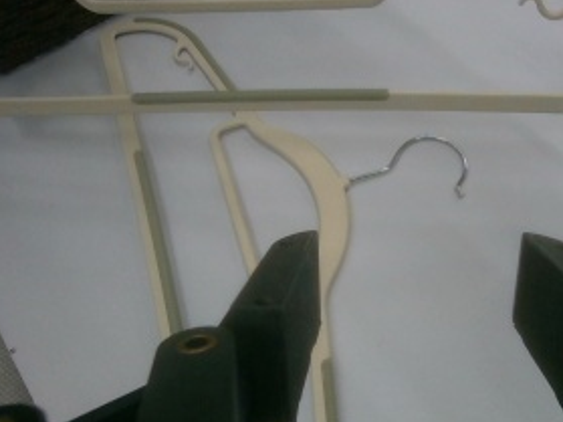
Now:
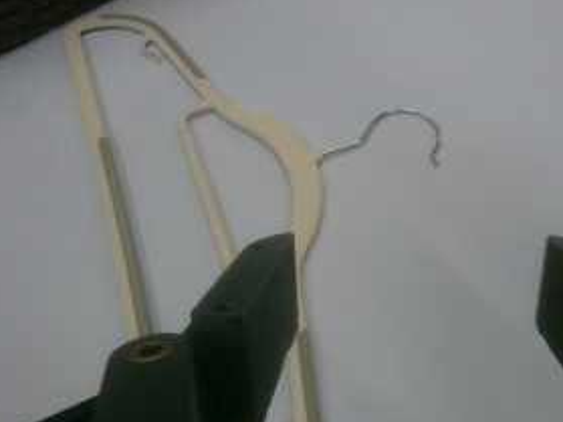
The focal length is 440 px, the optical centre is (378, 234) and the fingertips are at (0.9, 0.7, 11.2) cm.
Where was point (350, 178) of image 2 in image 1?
[376, 206]
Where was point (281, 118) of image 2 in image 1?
[310, 138]
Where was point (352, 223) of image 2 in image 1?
[376, 252]
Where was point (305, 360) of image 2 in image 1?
[328, 388]
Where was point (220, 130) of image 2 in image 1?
[251, 147]
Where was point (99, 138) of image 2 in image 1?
[135, 151]
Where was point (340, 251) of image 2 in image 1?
[363, 280]
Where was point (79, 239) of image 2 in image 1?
[116, 250]
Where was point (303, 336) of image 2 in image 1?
[327, 364]
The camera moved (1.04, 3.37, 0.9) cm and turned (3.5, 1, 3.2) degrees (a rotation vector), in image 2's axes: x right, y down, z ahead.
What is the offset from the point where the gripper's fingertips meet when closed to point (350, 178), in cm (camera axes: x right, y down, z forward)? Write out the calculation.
Match in image 1: (376, 206)
Lens distortion: small
Corrected for the turn = (376, 206) rotated by (-3.5, -1, -3.2) degrees = (368, 233)
Parallax in y = 233 − 178 = 55 px
Pixels from centre = 233 − 234 = -1 px
Depth = (focal length × move down − pixels from centre × move ahead) ÷ parallax = (440 × 3.37 − (-1) × 0.9) ÷ 55 = (1482.8 − (-0.9)) ÷ 55 = 1483.7 ÷ 55 = 27.0 cm
Right of the camera = (x − centre x) × depth ÷ focal length = (350 − 378) × 27.0 ÷ 440 = -1.7 cm
Down from the camera = (y − centre y) × depth ÷ focal length = (178 − 234) × 27.0 ÷ 440 = -3.4 cm
Offset = (right, down, depth) − fingertips = (-1.7, -3.4, 27.0) − (0.9, 0.7, 11.2) = (-2.6, -4.1, 15.8) cm
Between the fingers? no
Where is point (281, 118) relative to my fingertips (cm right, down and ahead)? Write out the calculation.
Match in image 1: (310, 138)
Lens distortion: small
Corrected for the turn = (310, 138) rotated by (-3.5, -1, -3.2) degrees = (298, 170)
Parallax in y = 170 − 118 = 52 px
Pixels from centre = 170 − 234 = -64 px
Depth = (focal length × move down − pixels from centre × move ahead) ÷ parallax = (440 × 3.37 − (-64) × 0.9) ÷ 52 = (1482.8 − (-57.6)) ÷ 52 = 1540.4 ÷ 52 = 29.6 cm
Right of the camera = (x − centre x) × depth ÷ focal length = (281 − 378) × 29.6 ÷ 440 = -6.5 cm
Down from the camera = (y − centre y) × depth ÷ focal length = (118 − 234) × 29.6 ÷ 440 = -7.8 cm
Offset = (right, down, depth) − fingertips = (-6.5, -7.8, 29.6) − (0.9, 0.7, 11.2) = (-7.4, -8.5, 18.4) cm
Between the fingers? no
